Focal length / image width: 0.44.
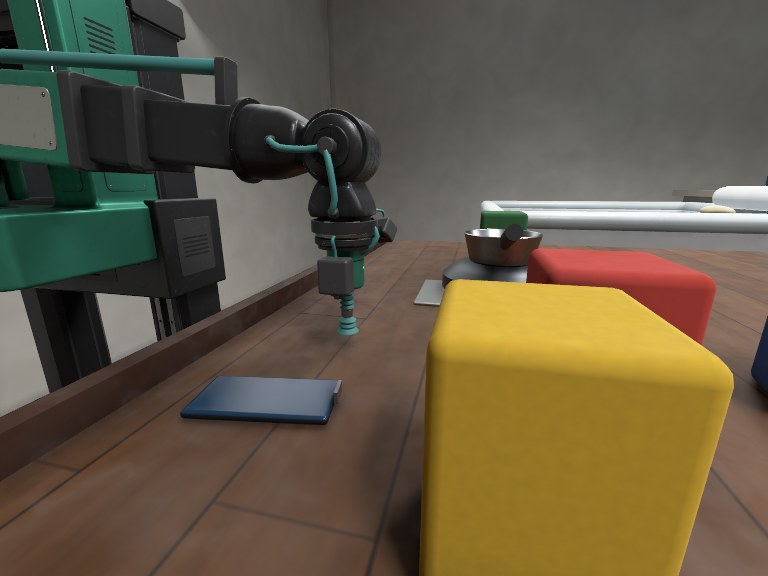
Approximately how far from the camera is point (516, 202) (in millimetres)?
3174

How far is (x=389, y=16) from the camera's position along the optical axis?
4.440 m

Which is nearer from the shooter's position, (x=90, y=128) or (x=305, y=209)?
(x=90, y=128)

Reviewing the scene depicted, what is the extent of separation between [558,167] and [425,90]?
76.37 inches

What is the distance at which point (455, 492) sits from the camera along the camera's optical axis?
130 millimetres

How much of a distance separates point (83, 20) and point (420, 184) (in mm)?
4613

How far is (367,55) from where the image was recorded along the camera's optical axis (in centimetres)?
461.6

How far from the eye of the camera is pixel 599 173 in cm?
434.4

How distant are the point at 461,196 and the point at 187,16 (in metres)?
3.410

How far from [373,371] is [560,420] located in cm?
25.7

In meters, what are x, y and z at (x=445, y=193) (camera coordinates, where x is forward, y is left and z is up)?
(4.832, -0.834, 1.281)

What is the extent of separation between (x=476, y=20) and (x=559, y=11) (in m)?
0.910

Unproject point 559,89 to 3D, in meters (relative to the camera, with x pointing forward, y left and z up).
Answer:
(4.218, -2.077, 2.350)

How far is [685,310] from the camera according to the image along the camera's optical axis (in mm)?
204

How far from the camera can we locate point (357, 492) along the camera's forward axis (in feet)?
0.707

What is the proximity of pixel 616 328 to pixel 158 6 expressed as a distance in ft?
2.641

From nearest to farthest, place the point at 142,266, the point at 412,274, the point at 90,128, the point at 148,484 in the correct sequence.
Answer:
the point at 148,484
the point at 90,128
the point at 142,266
the point at 412,274

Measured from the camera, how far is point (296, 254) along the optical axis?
165.12 inches

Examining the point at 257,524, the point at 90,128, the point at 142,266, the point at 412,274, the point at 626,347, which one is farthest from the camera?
the point at 412,274

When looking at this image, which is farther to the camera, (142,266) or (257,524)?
(142,266)

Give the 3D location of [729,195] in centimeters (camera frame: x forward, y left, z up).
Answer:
(226.3, -219.5, 58.8)

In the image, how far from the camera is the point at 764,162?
12.936 ft
